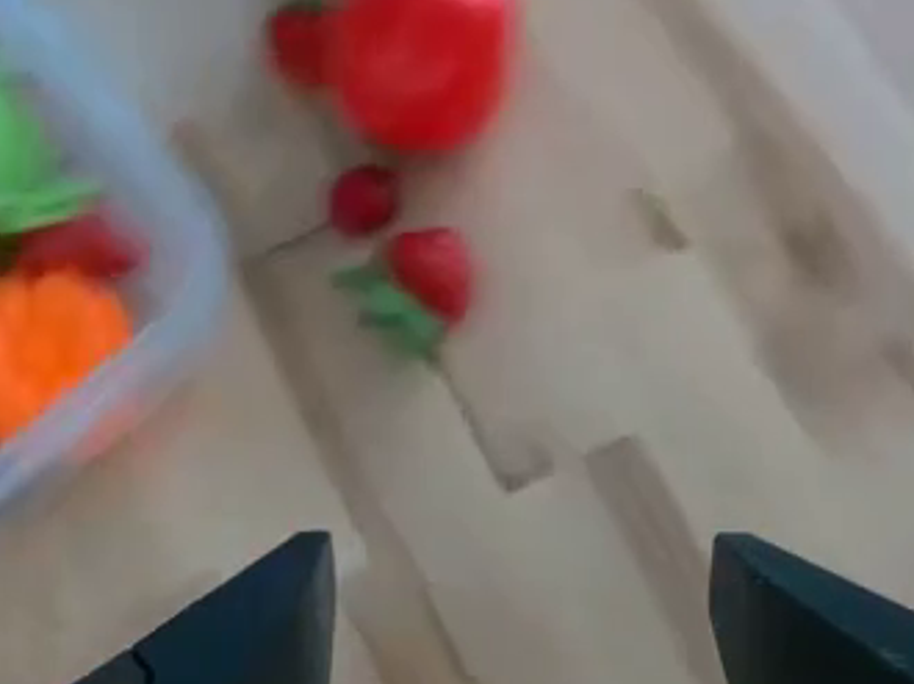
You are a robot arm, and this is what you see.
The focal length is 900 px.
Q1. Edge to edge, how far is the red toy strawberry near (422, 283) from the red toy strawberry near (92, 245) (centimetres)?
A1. 6.1 centimeters.

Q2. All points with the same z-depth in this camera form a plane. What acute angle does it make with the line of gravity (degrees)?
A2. 74 deg.

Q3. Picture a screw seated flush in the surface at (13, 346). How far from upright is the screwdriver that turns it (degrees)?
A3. 6 deg.

